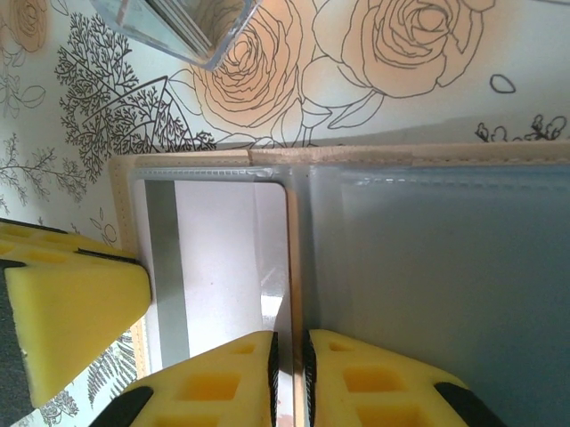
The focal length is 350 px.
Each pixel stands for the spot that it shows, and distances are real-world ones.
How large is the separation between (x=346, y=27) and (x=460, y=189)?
0.04m

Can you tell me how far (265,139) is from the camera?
9.0 cm

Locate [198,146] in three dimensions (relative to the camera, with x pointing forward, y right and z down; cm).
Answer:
(10.3, -2.6, -2.0)

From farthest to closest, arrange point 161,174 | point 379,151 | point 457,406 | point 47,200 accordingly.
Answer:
point 47,200 > point 161,174 > point 379,151 > point 457,406

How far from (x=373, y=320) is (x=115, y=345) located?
128mm

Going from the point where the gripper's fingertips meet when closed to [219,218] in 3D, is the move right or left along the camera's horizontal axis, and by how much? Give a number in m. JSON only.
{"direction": "left", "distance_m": 0.021}

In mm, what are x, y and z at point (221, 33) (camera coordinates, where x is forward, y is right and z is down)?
(85, -16, -44)

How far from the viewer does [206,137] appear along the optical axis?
0.329ft

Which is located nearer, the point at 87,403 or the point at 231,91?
the point at 231,91

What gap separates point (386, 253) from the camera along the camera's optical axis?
0.07 m

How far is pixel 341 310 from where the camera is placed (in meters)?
0.08

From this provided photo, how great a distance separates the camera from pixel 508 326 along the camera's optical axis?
6.3 cm

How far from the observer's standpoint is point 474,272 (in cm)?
6.4

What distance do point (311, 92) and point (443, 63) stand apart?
29 millimetres

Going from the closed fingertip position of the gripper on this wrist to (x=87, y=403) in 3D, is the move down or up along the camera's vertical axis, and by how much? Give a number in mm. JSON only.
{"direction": "down", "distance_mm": 65}

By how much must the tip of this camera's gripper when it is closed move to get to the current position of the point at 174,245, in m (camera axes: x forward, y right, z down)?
(0.019, -0.038, -0.025)

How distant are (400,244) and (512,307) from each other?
2.2cm

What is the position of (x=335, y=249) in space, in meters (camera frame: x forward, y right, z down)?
(0.081, 0.011, 0.008)

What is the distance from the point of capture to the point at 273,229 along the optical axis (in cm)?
8.9

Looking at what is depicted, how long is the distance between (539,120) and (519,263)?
25 millimetres

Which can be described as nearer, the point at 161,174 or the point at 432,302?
the point at 432,302

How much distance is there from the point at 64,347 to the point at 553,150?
4.57 inches

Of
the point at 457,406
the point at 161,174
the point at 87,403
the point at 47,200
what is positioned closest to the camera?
the point at 457,406

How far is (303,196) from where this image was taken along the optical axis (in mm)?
84

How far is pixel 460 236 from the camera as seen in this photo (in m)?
0.07

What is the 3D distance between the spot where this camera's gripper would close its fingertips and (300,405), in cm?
1.7
